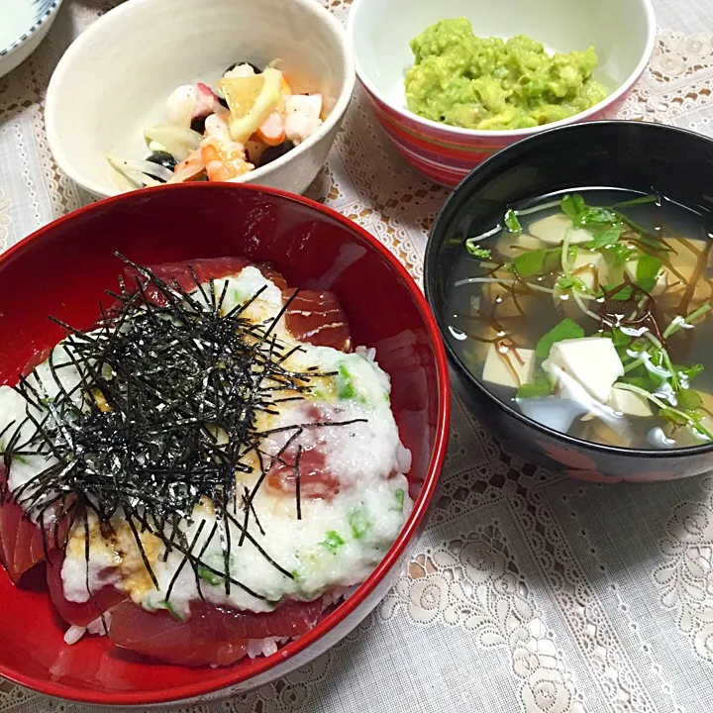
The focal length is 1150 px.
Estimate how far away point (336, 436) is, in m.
0.337
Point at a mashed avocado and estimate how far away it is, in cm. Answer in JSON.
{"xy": [496, 79], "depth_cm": 45.3}
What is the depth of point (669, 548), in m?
0.374
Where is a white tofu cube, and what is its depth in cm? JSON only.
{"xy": [586, 364], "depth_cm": 38.0}
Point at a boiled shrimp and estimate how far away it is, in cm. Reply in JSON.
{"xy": [224, 157], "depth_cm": 43.3}
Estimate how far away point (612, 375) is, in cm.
38.0
